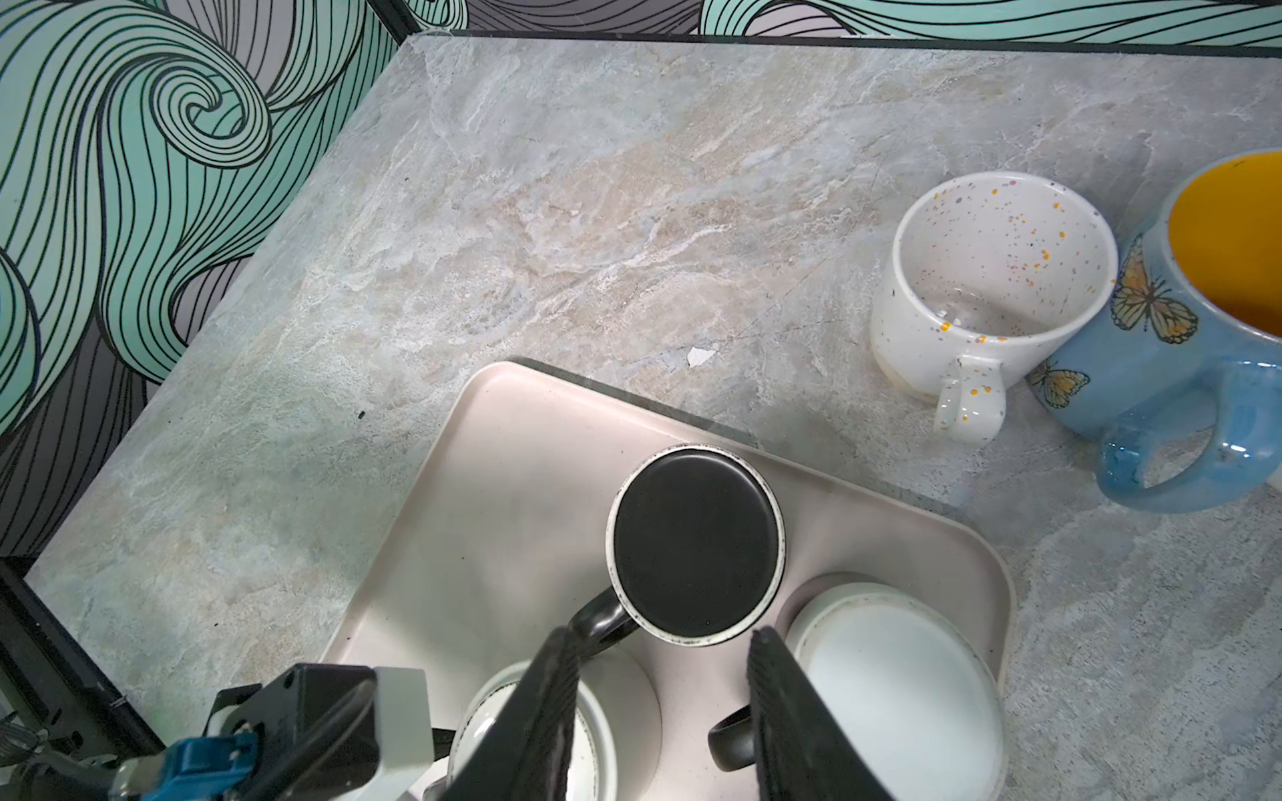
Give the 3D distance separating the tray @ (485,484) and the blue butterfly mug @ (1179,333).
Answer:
15.0 inches
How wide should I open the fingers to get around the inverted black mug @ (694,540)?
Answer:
3.0 inches
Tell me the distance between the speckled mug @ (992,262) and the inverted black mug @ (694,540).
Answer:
9.3 inches
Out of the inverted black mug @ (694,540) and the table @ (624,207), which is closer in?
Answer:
the inverted black mug
